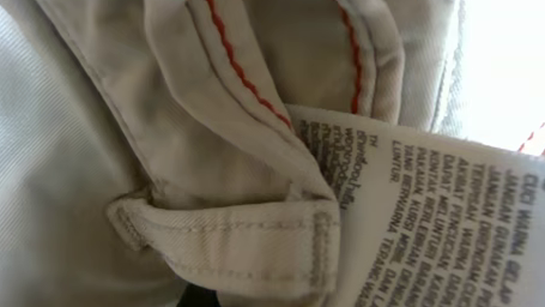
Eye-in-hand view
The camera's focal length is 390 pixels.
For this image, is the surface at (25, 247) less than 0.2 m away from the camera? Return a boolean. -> true
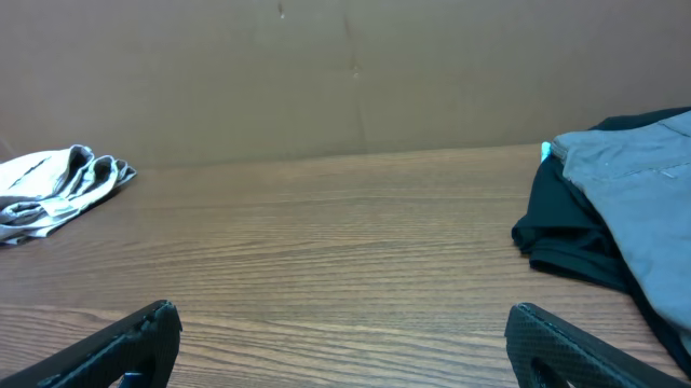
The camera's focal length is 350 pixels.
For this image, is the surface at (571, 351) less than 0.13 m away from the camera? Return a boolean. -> true
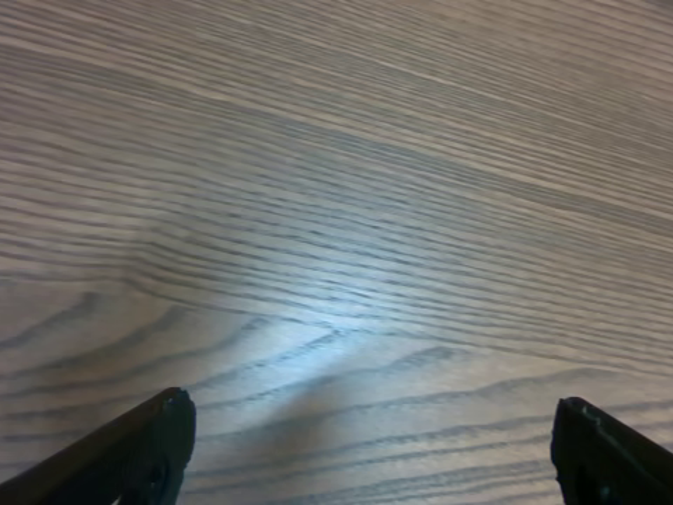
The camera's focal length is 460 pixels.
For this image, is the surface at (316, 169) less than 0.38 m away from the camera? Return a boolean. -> true
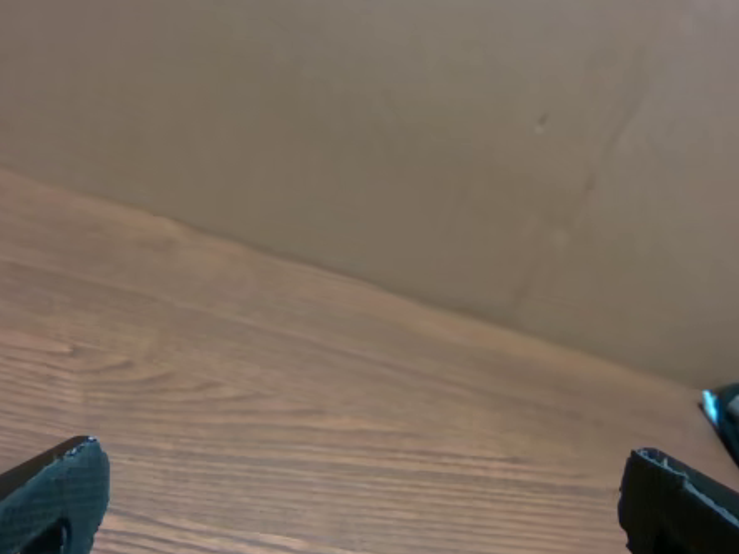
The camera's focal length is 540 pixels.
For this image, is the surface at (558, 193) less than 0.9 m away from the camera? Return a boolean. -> true
